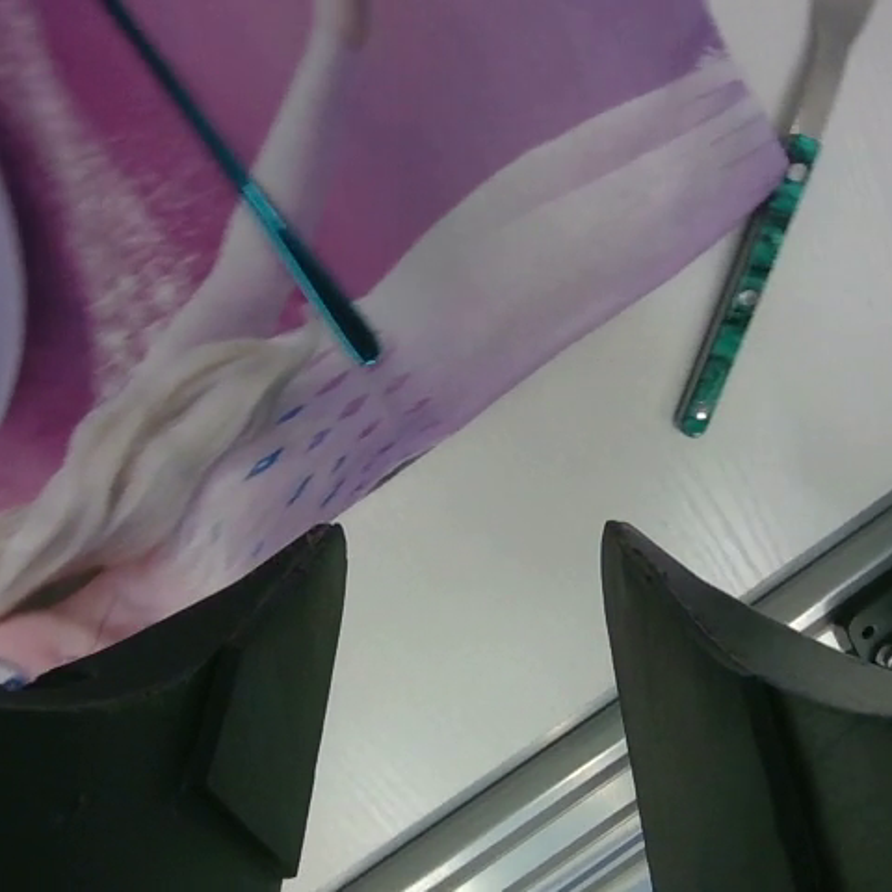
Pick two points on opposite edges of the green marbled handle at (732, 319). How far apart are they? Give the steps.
Physical span ≈ 11.6 cm
Opposite edges: (687, 434), (806, 135)
Span in pixels = √((806 − 687)² + (434 − 135)²) = 322 px
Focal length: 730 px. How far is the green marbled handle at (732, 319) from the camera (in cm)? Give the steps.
Distance from the camera = focal length × physical span ÷ span in pixels = 730 × 11.6 ÷ 322 = 26.3 cm
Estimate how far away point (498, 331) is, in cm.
25.8
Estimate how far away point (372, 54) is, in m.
0.218
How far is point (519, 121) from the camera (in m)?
0.235
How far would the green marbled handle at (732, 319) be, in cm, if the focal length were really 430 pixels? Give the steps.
Distance from the camera = focal length × physical span ÷ span in pixels = 430 × 11.6 ÷ 322 = 15.5 cm
